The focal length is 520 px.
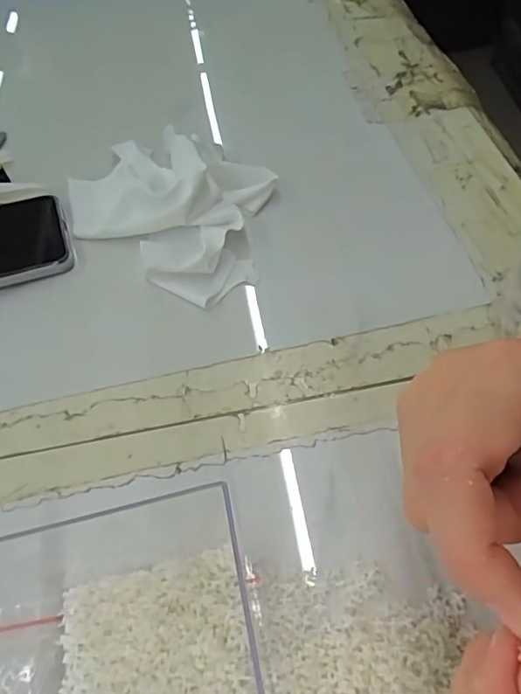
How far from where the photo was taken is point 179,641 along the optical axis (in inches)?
8.05

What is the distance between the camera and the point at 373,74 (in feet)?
1.513

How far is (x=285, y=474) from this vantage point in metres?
0.255

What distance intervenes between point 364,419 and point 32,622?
176 millimetres

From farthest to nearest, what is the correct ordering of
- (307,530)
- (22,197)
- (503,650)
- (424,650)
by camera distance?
(22,197) > (307,530) > (424,650) > (503,650)

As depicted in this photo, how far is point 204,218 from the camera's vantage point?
357mm

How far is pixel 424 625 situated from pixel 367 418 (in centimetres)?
9.6

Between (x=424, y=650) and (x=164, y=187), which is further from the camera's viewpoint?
(x=164, y=187)

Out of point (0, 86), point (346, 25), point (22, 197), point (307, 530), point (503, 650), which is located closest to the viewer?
point (503, 650)

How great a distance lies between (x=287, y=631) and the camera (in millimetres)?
214

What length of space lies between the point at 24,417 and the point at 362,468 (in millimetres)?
183

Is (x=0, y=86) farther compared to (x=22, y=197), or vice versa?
(x=0, y=86)

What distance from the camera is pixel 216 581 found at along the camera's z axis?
0.219m

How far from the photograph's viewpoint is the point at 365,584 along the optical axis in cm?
22.1

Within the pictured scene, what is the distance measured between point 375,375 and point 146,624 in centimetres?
16.2

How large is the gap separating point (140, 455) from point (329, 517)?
99 mm

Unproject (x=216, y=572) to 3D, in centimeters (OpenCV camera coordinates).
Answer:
(-1.9, 9.5, 22.1)

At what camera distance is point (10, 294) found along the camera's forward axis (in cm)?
34.4

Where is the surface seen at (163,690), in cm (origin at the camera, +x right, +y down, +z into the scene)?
(-3.6, 13.0, 19.8)

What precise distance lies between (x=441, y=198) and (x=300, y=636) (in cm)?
28.6

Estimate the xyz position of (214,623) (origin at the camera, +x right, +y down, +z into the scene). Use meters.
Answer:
(-0.018, 0.110, 0.209)

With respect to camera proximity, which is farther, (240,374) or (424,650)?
(240,374)

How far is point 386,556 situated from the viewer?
0.227 metres
